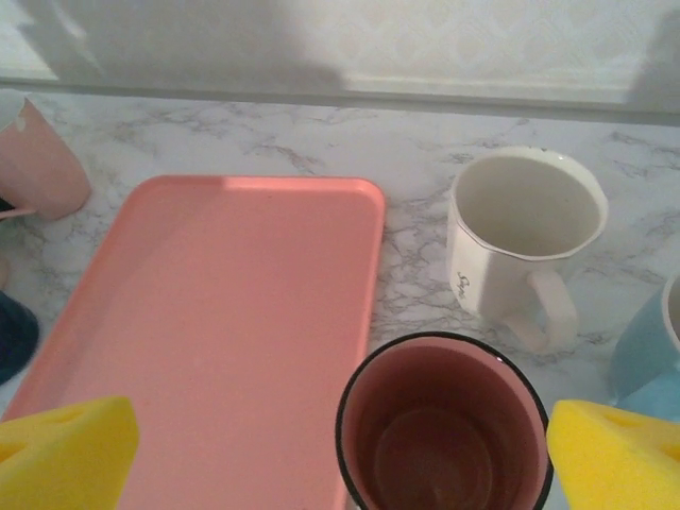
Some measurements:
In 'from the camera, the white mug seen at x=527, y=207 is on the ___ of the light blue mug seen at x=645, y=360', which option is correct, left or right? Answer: Left
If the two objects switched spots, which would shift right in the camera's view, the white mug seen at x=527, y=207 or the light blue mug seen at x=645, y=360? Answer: The white mug
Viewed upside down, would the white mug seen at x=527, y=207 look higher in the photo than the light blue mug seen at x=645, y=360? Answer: No
